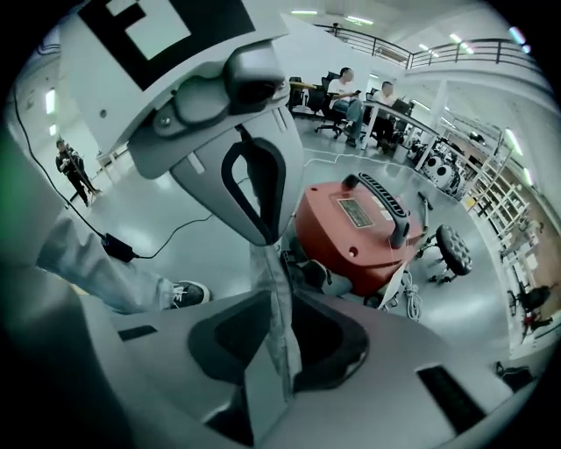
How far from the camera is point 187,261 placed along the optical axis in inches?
21.97

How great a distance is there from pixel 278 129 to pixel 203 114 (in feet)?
0.200

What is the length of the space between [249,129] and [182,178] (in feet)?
0.211

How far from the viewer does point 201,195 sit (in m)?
0.094

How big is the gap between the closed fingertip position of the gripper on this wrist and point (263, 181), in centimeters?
9.8

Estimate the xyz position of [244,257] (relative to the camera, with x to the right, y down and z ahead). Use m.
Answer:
(-0.173, 0.161, 0.600)

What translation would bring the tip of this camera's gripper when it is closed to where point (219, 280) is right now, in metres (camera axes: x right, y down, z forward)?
(-0.262, 0.197, 0.418)

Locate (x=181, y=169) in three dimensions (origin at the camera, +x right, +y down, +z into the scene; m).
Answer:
(-0.072, -0.039, 0.079)

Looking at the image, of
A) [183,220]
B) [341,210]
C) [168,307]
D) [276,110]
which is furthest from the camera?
[183,220]

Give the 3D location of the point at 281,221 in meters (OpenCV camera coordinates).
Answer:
(0.001, -0.002, 0.127)

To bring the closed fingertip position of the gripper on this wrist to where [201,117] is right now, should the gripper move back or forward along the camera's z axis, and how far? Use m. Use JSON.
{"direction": "back", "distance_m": 0.046}

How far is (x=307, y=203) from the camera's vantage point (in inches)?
7.87

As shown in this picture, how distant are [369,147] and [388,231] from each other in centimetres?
264.0

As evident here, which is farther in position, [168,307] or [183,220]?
[183,220]

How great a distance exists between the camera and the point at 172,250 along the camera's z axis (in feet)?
1.914

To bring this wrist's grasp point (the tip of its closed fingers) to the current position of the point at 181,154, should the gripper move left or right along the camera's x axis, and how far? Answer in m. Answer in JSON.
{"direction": "left", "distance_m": 0.063}

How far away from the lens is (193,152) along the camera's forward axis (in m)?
0.078

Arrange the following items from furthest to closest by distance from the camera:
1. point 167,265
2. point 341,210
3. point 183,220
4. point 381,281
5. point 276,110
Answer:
point 183,220, point 167,265, point 341,210, point 381,281, point 276,110

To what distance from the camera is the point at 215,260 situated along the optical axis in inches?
22.67

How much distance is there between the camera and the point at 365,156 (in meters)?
1.643

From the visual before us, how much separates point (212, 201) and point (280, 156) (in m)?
0.069

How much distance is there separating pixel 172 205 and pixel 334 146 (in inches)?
82.59

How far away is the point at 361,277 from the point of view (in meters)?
0.147

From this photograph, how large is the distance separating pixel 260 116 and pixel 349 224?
165 millimetres

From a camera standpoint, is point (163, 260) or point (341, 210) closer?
point (341, 210)

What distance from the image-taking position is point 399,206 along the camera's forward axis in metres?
0.147

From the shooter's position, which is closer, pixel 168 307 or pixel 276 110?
pixel 276 110
